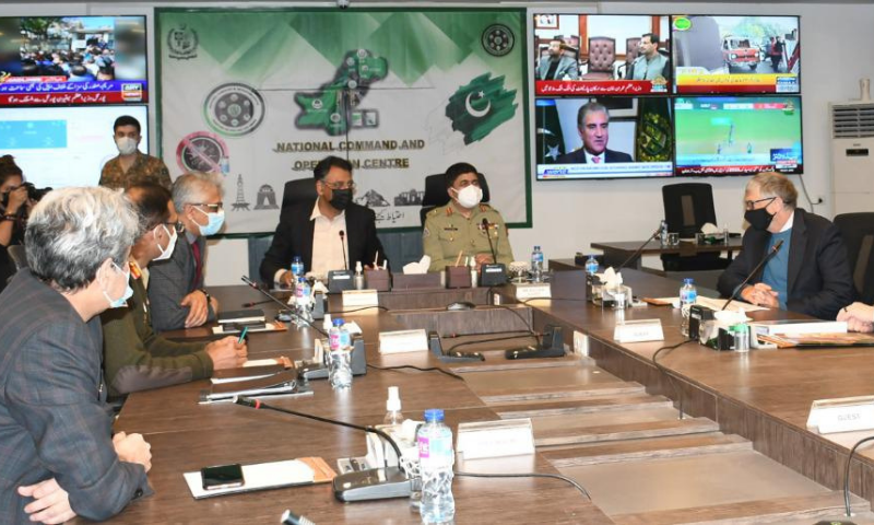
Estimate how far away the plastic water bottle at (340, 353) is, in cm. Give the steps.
Edge pixels: (338, 318), (341, 388)
True span ≈ 18.6 cm
Span in the image = √((341 - 338)² + (388 - 318)²) = 70 px
Focal length ≈ 990 px
Distance = focal length × true span / span in the image = 990 × 18.6 / 70 = 263.1 cm
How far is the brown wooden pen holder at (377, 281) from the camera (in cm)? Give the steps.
Edge pixels: (364, 279), (391, 279)
True span ≈ 13.1 cm
Span in the image = 391 - 364 = 27 px
Distance = focal length × true span / span in the image = 990 × 13.1 / 27 = 480.3 cm
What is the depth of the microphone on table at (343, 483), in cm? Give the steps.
Edge pixels: (235, 399), (410, 495)
True span ≈ 33.6 cm
Span in the image = √((410 - 235)² + (495 - 399)²) = 200 px
Distance = focal length × true span / span in the image = 990 × 33.6 / 200 = 166.3 cm
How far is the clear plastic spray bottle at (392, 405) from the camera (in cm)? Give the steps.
Edge pixels: (397, 386), (392, 425)
True span ≈ 8.2 cm
Span in the image = √((397 - 392)² + (425 - 386)²) = 39 px
Distance = focal length × true span / span in the image = 990 × 8.2 / 39 = 208.2 cm
